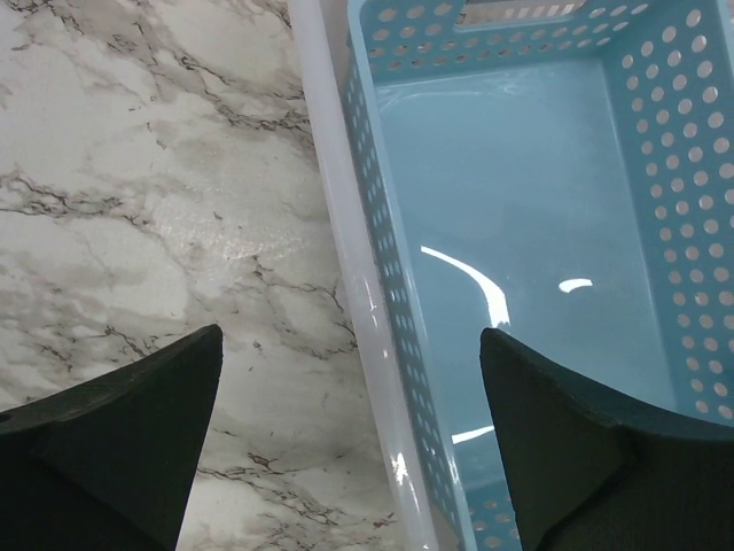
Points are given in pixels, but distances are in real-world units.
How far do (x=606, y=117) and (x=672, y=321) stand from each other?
6.11 inches

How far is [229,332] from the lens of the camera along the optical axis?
0.272 meters

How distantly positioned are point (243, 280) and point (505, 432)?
7.69 inches

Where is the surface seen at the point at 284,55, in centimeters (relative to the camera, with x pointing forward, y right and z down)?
(28.8, -5.5, -14.5)

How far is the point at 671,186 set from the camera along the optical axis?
297mm

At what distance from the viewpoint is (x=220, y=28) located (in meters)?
0.280

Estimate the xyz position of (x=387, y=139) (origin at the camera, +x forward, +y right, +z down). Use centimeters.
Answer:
(29.4, 1.1, -9.3)

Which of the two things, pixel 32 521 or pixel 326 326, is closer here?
pixel 32 521

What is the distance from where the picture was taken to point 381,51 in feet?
0.816

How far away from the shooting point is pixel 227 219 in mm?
275

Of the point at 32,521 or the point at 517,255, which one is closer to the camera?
the point at 32,521

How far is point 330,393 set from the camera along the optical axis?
0.927 feet

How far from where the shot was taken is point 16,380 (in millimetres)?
246

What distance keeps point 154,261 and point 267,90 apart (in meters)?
0.127

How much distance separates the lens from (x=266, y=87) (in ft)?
0.931

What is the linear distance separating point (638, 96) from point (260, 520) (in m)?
0.369

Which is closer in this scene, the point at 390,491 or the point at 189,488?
the point at 189,488
